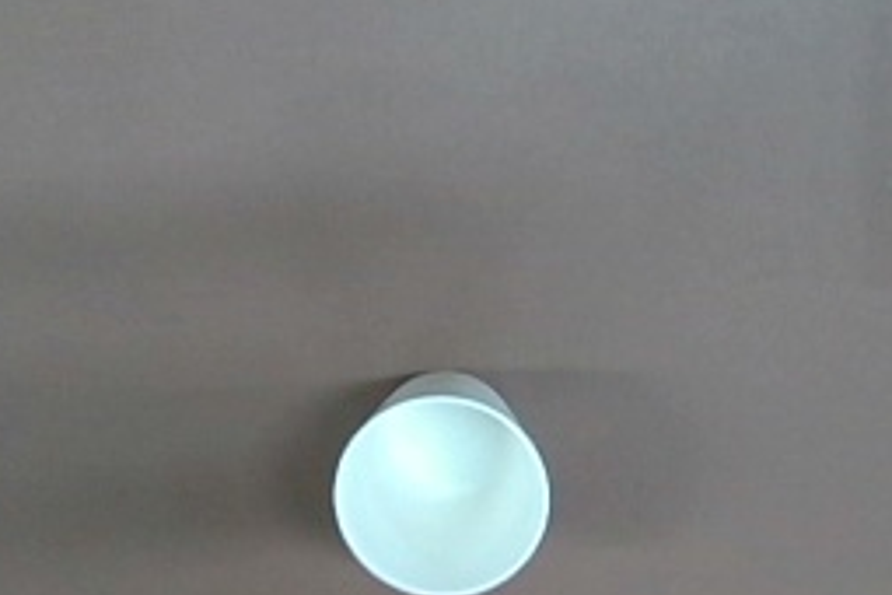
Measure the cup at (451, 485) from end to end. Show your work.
Real size ≈ 8.1 cm
Endpoints: (369, 568), (515, 422)
Size in the image = sqrt((515 - 369)^2 + (568 - 422)^2) = 206 px
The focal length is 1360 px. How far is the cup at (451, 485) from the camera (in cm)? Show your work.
Depth = focal length * real size / size in the image = 1360 * 8.1 / 206 = 53.5 cm
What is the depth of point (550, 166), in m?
0.519
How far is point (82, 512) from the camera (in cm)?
56.6
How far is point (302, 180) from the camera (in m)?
0.523
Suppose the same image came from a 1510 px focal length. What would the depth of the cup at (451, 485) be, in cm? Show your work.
Depth = focal length * real size / size in the image = 1510 * 8.1 / 206 = 59.4 cm
